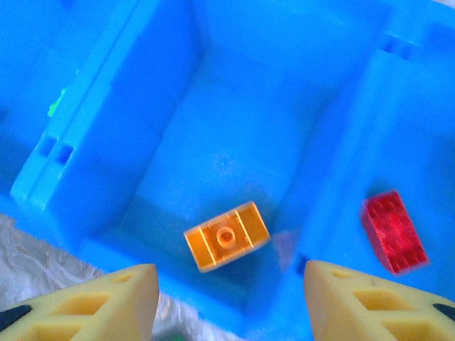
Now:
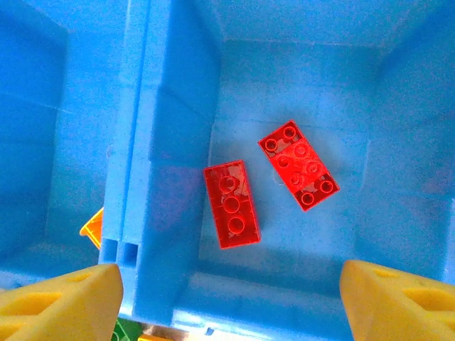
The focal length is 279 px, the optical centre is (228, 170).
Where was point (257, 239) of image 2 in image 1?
hidden
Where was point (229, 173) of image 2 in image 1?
hidden
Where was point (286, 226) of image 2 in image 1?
hidden
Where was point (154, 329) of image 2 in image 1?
out of view
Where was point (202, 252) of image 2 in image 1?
hidden
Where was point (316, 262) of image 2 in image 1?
hidden
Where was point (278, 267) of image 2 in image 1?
hidden
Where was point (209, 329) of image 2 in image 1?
out of view
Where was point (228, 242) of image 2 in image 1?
hidden
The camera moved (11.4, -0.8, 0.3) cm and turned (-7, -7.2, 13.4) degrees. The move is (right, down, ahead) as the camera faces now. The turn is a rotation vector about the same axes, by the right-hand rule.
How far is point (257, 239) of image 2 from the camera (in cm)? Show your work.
Match in image 1: hidden, so can't triangulate
Depth ≈ 21.1 cm
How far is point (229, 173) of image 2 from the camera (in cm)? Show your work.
Match in image 1: hidden, so can't triangulate
Depth ≈ 22.0 cm
